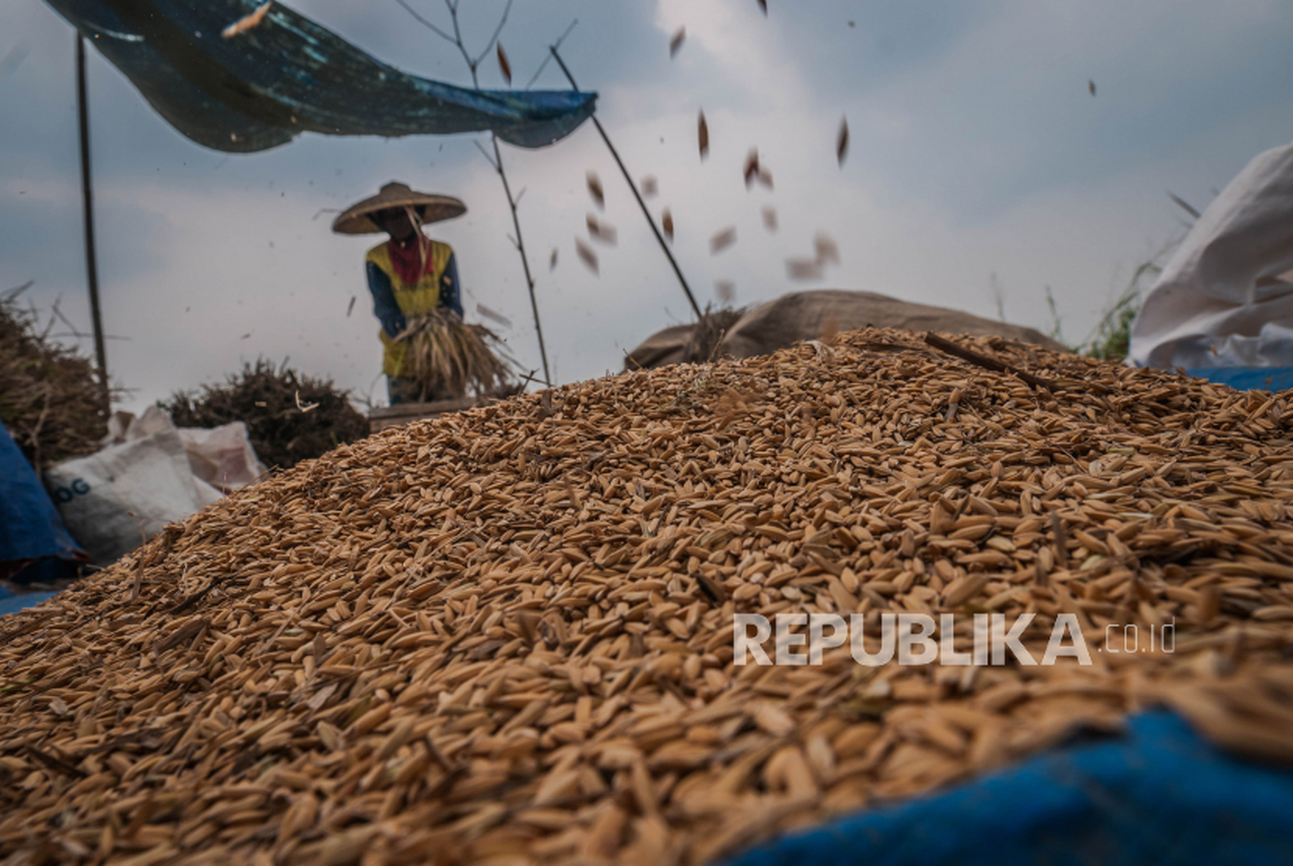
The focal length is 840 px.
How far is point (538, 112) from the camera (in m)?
2.678
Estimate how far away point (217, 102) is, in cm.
254.7
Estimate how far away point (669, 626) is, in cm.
100.6
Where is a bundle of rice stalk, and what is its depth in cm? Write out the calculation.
Position in the image: (455, 357)
Endpoints: (399, 335), (513, 385)
Span in the image = √((513 − 399)² + (385 − 335)²) = 124 px
Physical span ≈ 41.1 cm
Depth = focal length × physical span ÷ span in the image = 840 × 41.1 ÷ 124 = 278.4 cm
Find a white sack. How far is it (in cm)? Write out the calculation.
Position in the image: (201, 449)
Endpoints: (112, 416), (264, 472)
Span in the image = √((264 − 112)² + (472 − 416)²) = 162 px
Physical span ≈ 49.0 cm
Depth = focal length × physical span ÷ span in the image = 840 × 49.0 ÷ 162 = 254.1 cm
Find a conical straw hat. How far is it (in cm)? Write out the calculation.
Position in the image: (396, 200)
Endpoints: (332, 221), (465, 204)
Span in the image = √((465 − 332)² + (221 − 204)²) = 134 px
Physical span ≈ 46.5 cm
Depth = focal length × physical span ÷ span in the image = 840 × 46.5 ÷ 134 = 291.5 cm
